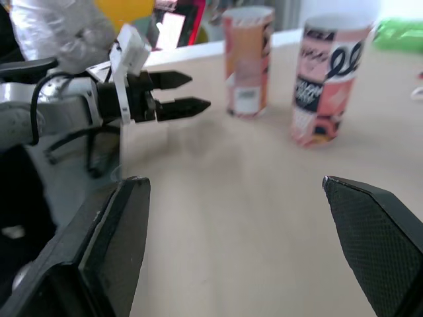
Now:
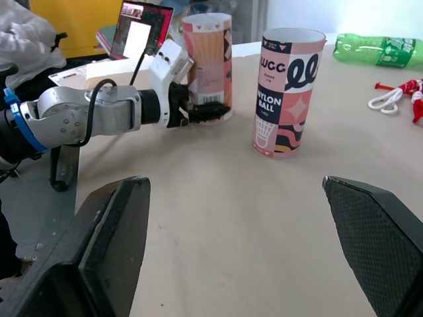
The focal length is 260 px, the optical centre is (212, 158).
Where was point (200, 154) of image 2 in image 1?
[236, 144]
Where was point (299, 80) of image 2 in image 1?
[341, 70]
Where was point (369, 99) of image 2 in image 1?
[412, 89]
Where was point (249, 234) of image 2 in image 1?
[285, 222]
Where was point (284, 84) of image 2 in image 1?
[324, 74]
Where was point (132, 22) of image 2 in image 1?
[166, 14]
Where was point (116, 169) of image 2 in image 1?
[156, 156]
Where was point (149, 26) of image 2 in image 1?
[183, 17]
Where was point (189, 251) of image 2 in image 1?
[227, 235]
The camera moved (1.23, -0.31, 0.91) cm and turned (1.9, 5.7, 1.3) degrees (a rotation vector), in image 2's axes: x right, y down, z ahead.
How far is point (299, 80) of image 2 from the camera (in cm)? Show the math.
In image 1: (341, 70)
Lens distortion: small
With the camera's turn undone = (341, 70) rotated by (-1.9, -5.7, -1.3) degrees = (307, 81)
Shift in x = 307 − 299 = 8 px, too small to triangulate
Estimated depth ≈ 27.9 cm
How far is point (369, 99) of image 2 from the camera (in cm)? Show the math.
In image 1: (412, 89)
Lens distortion: small
With the camera's turn undone = (412, 89) rotated by (-1.9, -5.7, -1.3) degrees = (371, 98)
Shift in x = 371 − 369 = 2 px, too small to triangulate
Estimated depth ≈ 47.3 cm
